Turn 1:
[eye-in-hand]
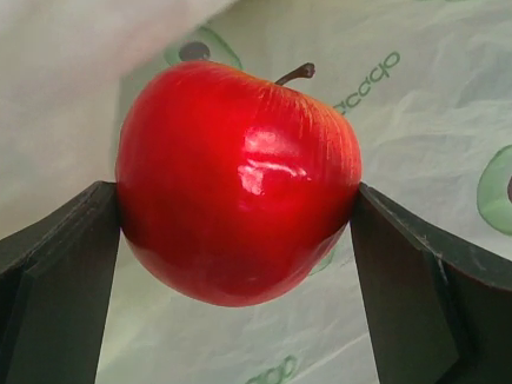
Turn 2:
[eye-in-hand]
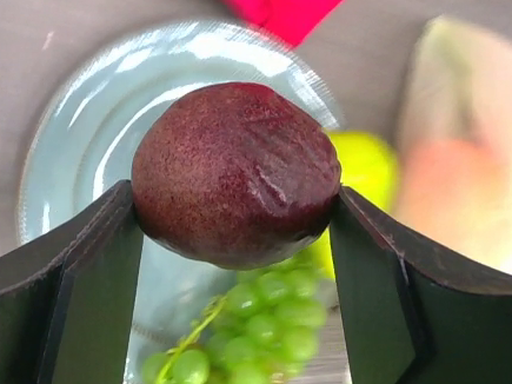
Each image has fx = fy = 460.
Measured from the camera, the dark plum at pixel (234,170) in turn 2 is 0.12 m away.
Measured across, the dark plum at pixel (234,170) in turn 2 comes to 0.06 m.
